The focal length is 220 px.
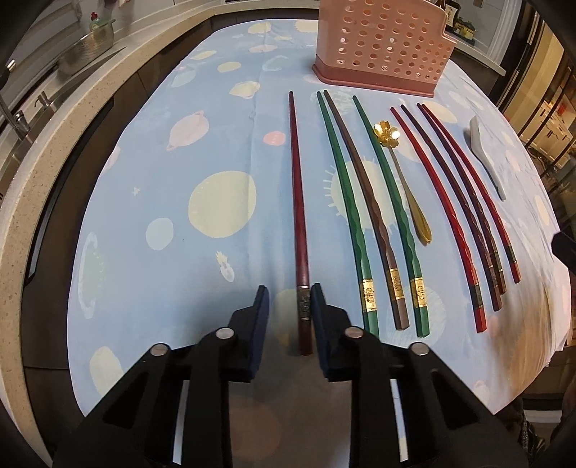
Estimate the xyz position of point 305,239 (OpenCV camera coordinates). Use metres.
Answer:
(0.011, 0.004, 0.140)

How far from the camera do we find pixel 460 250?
0.137 m

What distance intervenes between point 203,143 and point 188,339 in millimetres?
158

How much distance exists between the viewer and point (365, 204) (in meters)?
0.153

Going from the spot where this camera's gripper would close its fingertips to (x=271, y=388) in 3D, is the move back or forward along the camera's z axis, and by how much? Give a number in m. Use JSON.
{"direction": "back", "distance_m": 0.027}

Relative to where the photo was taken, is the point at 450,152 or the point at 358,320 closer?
the point at 358,320

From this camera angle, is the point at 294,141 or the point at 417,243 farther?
the point at 294,141

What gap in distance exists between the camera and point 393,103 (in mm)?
211

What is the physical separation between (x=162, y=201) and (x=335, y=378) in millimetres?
163

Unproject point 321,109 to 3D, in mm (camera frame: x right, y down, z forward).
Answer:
(33, -124, 195)

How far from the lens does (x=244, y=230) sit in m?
0.143

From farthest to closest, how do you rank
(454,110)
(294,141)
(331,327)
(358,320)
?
(454,110) > (294,141) > (358,320) > (331,327)

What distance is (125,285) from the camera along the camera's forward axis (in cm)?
12.5

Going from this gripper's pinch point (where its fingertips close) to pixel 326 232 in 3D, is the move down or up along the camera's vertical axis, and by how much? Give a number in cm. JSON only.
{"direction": "up", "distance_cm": 3.6}

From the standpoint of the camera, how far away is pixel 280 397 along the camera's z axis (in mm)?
101

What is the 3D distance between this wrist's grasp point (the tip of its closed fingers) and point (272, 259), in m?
0.022

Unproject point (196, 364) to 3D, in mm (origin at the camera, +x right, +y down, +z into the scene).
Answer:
(-31, 44, 60)

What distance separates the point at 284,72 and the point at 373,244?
23.8 cm

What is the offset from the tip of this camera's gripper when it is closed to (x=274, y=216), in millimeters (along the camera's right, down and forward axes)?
(-9, -46, 16)

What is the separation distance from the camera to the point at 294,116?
18.9 centimetres

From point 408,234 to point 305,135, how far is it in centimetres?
11.7

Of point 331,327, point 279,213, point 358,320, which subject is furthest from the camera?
point 279,213

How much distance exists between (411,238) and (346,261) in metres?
0.053

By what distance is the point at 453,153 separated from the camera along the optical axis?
17.8cm

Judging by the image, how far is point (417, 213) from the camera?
149 millimetres

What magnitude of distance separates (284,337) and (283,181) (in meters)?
0.105
